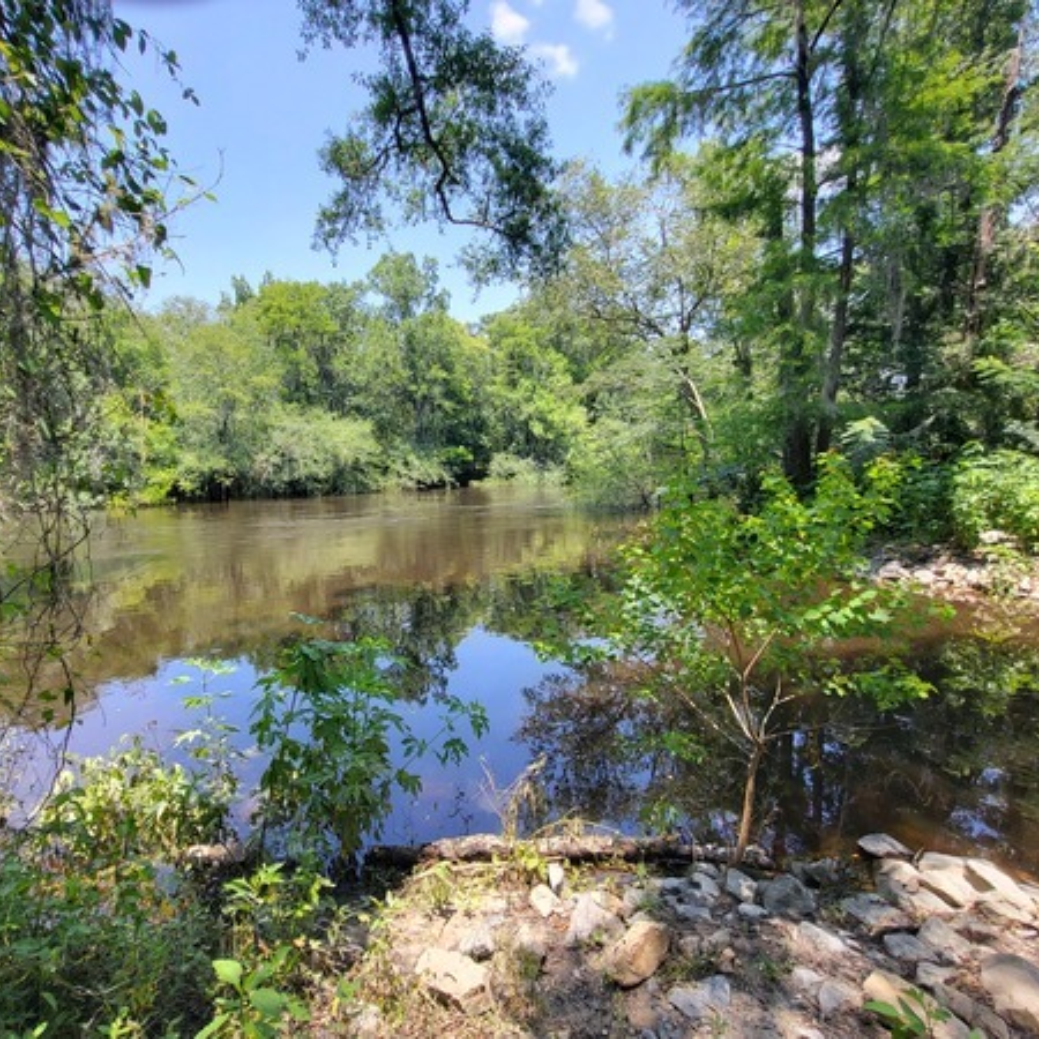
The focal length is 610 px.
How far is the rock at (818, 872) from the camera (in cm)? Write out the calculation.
Endpoints: (792, 874), (841, 870)
True span ≈ 24.9 cm
Span in the image = √((841 - 792)² + (874 - 870)²) = 49 px
Distance from the camera = focal length · true span / span in the image = 610 · 24.9 / 49 = 310.0 cm
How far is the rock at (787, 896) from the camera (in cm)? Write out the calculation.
Endpoints: (758, 889), (816, 901)
True span ≈ 27.1 cm
Span in the image = √((816 - 758)² + (901 - 889)²) = 59 px
Distance from the camera = focal length · true span / span in the image = 610 · 27.1 / 59 = 280.2 cm
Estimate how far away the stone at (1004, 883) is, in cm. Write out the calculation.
Endpoints: (966, 859), (1035, 911)
True span ≈ 40.0 cm
Span in the image = √((1035 - 966)² + (911 - 859)²) = 86 px
Distance from the camera = focal length · true span / span in the image = 610 · 40.0 / 86 = 283.7 cm
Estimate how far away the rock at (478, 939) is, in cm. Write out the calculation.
Endpoints: (478, 919), (478, 961)
True span ≈ 17.0 cm
Span in the image = 961 - 919 = 42 px
Distance from the camera = focal length · true span / span in the image = 610 · 17.0 / 42 = 246.9 cm
